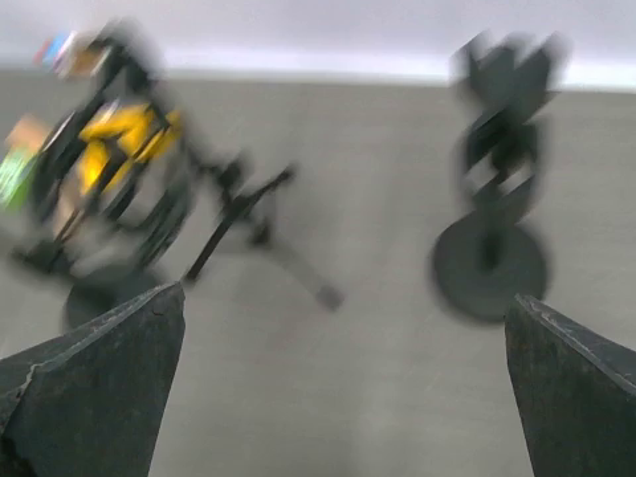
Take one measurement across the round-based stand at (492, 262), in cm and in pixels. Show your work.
Actual size: about 9.8 cm
Edge pixels: (441, 292), (534, 238)
Size in the image = sqrt((534 - 441)^2 + (292 - 238)^2) = 108 px
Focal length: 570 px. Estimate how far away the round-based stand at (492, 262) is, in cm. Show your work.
Distance from the camera = focal length * actual size / size in the image = 570 * 9.8 / 108 = 51.7 cm
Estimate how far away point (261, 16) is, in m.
0.63
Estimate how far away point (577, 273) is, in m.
0.52
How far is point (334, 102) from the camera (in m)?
0.65
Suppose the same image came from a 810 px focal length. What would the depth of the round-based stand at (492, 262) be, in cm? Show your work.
Distance from the camera = focal length * actual size / size in the image = 810 * 9.8 / 108 = 73.5 cm
